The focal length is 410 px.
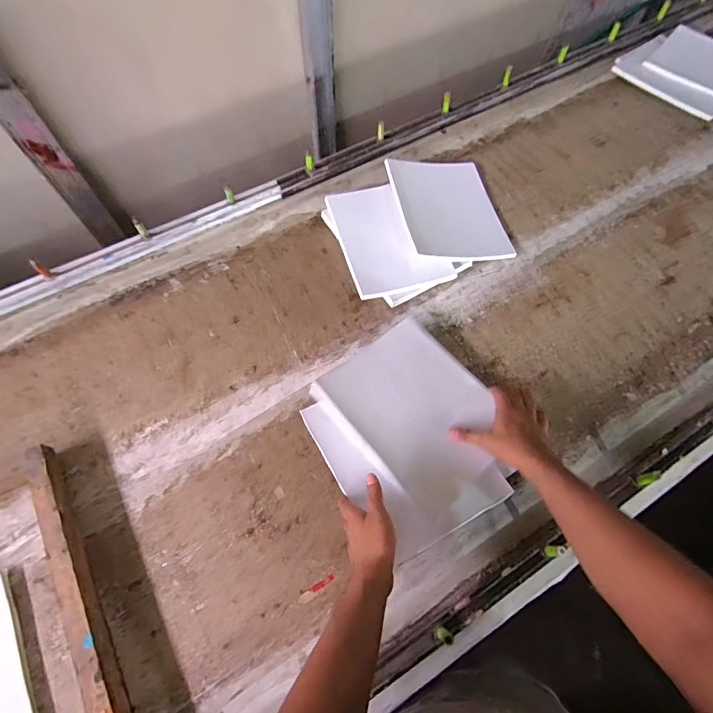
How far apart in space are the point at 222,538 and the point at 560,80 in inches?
49.51

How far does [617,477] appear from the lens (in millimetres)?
631

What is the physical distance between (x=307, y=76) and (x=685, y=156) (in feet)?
2.996

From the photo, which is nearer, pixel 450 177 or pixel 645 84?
pixel 450 177

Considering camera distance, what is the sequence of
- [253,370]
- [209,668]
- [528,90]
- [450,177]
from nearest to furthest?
[209,668] → [253,370] → [450,177] → [528,90]

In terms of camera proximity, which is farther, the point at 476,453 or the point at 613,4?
the point at 613,4

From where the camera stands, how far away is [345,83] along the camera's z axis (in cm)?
126.1

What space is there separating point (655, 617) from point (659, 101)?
3.751 ft

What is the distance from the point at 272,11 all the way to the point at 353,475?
1.002 metres

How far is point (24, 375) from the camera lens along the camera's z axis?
710 mm

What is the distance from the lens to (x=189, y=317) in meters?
0.766

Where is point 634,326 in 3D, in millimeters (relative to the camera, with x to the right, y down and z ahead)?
(516, -56, 759)

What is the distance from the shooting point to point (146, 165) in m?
1.008

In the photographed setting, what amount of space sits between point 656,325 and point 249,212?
2.726 ft

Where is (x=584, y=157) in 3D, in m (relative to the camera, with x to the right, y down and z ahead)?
(0.513, -0.447, 0.919)

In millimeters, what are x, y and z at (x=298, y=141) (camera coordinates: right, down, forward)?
(-170, -633, 1205)

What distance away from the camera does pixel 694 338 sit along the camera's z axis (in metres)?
0.742

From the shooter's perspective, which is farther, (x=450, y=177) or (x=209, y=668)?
(x=450, y=177)

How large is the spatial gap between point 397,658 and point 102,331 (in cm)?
70.9

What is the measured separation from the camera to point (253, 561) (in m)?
0.604

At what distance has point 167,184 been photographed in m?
1.070

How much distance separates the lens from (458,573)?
59.8 centimetres

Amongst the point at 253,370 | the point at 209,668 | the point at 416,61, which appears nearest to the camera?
the point at 209,668
